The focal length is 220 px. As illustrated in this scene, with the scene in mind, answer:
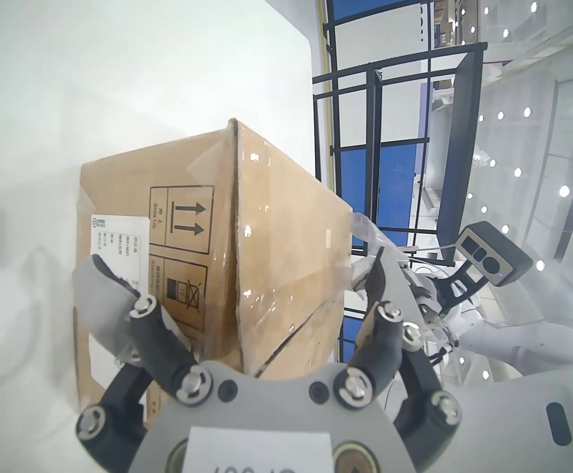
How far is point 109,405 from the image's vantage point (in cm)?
6.5

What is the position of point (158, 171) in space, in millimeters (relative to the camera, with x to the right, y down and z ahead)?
(-62, -37, 114)

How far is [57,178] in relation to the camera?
15.4 centimetres

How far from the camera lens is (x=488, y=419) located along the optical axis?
0.311 metres

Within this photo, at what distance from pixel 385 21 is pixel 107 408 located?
133.92 inches

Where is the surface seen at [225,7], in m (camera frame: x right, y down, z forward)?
(-0.069, -0.335, 0.285)

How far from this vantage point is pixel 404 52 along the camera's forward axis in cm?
214.1

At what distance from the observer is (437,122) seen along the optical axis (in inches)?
98.40

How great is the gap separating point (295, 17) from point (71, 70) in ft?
8.309

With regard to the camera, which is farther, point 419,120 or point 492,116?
point 492,116

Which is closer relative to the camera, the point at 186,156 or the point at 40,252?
the point at 186,156

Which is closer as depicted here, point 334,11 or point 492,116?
point 334,11

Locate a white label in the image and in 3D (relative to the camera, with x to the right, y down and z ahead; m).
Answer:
[120, 246], at (-0.096, 0.004, 0.132)

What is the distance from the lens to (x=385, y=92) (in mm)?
2386

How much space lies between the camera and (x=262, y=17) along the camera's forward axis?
1.197 feet

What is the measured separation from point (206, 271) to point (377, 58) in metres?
3.225

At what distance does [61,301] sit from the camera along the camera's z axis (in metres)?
0.162

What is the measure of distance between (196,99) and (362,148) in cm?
293.4
